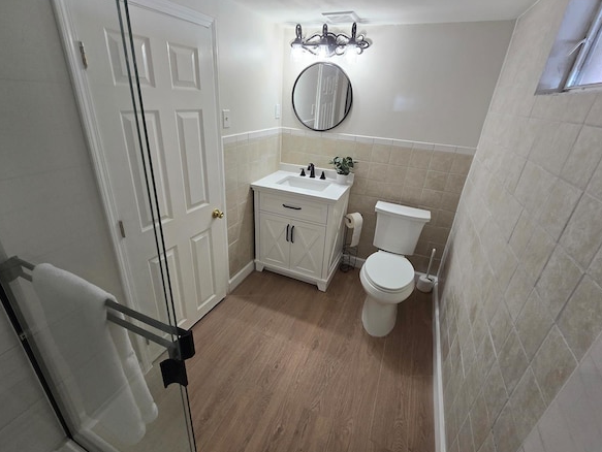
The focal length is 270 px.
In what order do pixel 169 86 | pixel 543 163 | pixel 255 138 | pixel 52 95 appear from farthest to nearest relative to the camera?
pixel 255 138
pixel 169 86
pixel 543 163
pixel 52 95

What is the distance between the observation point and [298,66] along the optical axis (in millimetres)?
2234

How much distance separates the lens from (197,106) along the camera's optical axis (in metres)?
1.49

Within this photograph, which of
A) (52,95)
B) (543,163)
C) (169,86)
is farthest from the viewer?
(169,86)

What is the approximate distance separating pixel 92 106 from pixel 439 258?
8.28 ft

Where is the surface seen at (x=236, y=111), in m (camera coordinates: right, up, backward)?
(-0.44, 0.78, -1.82)

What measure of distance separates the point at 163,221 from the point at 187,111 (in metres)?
0.61

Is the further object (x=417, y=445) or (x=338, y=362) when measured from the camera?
(x=338, y=362)

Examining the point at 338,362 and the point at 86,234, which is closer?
the point at 86,234

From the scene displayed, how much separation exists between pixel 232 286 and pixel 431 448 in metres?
1.59

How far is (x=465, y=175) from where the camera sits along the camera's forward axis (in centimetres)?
208

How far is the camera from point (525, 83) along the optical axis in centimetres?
135

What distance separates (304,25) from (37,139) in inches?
77.6

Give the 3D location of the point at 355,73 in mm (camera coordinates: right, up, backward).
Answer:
(429, 1208, -2134)

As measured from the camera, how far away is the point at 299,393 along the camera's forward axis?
152 cm

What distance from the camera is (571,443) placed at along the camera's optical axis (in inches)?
22.8

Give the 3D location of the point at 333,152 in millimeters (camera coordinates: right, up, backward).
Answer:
(277, 652, -2382)

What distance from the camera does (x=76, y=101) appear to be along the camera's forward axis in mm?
894

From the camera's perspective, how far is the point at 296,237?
2229 millimetres

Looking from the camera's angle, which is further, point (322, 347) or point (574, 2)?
point (322, 347)

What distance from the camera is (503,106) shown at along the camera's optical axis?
159 cm

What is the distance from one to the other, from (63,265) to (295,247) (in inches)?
62.2

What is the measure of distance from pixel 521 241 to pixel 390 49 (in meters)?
1.69
